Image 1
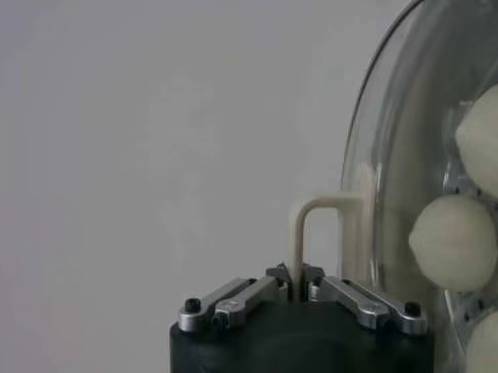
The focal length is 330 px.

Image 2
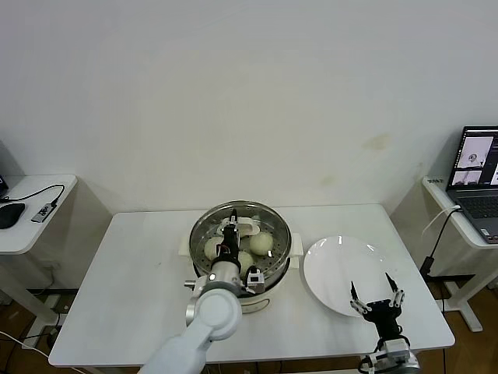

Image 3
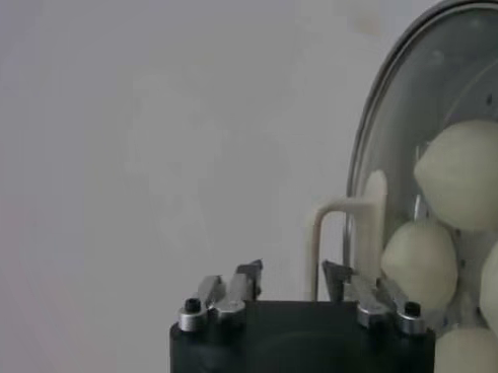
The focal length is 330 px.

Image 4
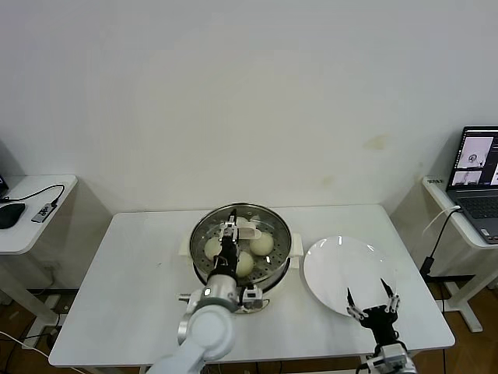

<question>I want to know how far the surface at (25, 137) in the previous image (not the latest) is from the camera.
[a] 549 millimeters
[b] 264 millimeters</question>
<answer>[a] 549 millimeters</answer>
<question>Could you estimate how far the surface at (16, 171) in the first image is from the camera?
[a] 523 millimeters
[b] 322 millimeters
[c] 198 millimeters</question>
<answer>[a] 523 millimeters</answer>
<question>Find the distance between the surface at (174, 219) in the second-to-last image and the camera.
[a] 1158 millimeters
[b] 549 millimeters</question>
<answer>[b] 549 millimeters</answer>
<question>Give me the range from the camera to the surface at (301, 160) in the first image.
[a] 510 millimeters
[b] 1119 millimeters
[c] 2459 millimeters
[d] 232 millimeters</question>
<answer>[a] 510 millimeters</answer>
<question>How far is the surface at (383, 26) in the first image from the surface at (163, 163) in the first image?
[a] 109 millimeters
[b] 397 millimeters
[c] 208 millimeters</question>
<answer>[b] 397 millimeters</answer>
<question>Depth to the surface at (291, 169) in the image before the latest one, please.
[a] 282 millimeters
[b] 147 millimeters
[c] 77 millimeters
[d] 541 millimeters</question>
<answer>[d] 541 millimeters</answer>
